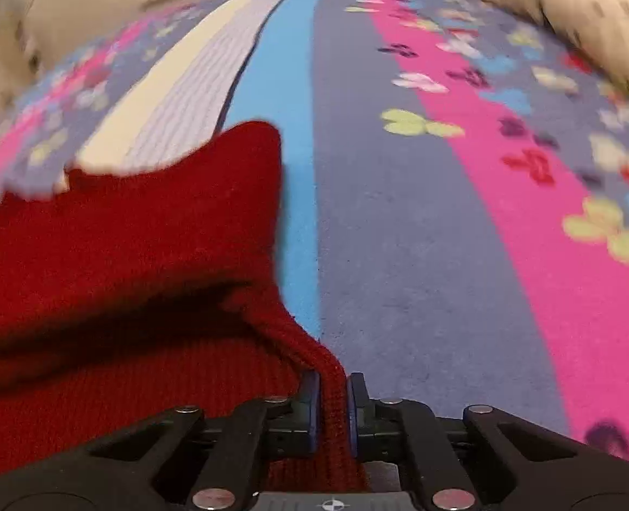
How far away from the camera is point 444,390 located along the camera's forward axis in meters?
0.182

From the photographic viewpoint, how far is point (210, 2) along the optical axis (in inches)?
44.12

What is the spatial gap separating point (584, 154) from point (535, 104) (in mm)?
115

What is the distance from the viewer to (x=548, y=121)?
0.375 m

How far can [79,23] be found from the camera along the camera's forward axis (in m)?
1.495

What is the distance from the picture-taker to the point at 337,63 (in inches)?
20.36

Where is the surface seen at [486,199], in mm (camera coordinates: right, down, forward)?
(126, -43, 281)

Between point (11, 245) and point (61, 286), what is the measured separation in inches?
4.90

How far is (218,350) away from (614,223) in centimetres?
29.1

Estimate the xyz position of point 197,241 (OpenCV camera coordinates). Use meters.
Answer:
(-0.061, -0.008, 0.207)

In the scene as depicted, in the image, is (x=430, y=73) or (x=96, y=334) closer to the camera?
(x=96, y=334)

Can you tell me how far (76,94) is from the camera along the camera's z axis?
2.151 ft

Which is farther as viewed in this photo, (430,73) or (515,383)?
(430,73)

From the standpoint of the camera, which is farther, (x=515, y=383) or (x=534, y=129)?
(x=534, y=129)

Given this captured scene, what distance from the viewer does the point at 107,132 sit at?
0.473 m

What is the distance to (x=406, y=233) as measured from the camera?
0.859 ft

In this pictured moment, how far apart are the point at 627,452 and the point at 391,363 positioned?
135 mm

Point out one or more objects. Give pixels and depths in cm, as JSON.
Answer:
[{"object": "garment", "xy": [94, 275], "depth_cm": 20.2}, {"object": "bedspread", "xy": [447, 247], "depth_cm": 24.9}]
